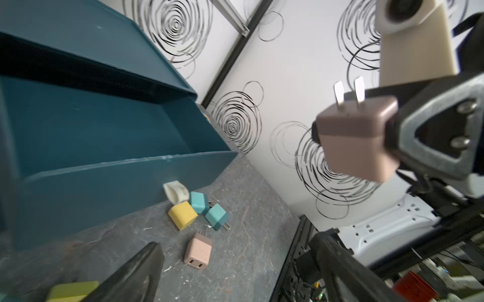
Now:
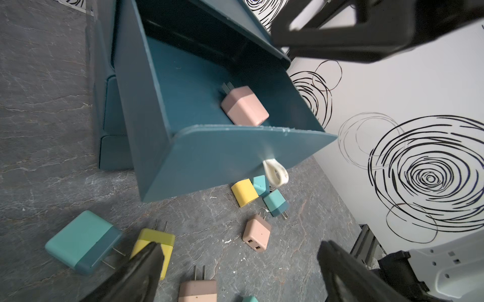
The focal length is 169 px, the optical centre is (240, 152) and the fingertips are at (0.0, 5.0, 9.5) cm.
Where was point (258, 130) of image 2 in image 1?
[129, 163]
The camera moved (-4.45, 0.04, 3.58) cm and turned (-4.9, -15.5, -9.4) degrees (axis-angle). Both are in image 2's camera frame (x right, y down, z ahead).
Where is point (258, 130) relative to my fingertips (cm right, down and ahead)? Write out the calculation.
Same point in image 1: (129, 163)
Lens distortion: small
Corrected for the turn = (129, 163) rotated by (4.9, 15.5, 9.4) degrees = (186, 135)
Parallax in x = 186 - 258 = -72 px
Pixels from centre = 186 - 240 = -54 px
Depth = (focal length × move right - pixels from centre × move ahead) / parallax = (169 × (-4.45) - (-54) × 3.58) / (-72) = (-752.05 - (-193.32)) / (-72) = -558.73 / (-72) = 7.8 cm
Right of the camera = (x - centre x) × depth / focal length = (258 - 240) × 7.8 / 169 = 0.8 cm
Down from the camera = (y - centre y) × depth / focal length = (130 - 152) × 7.8 / 169 = -1.0 cm
From the fingertips = (right, down, depth) - fingertips = (0.8, -1.0, 7.8) - (0.0, 5.0, 9.5) = (0.8, -6.0, -1.7) cm
Between the fingers? no
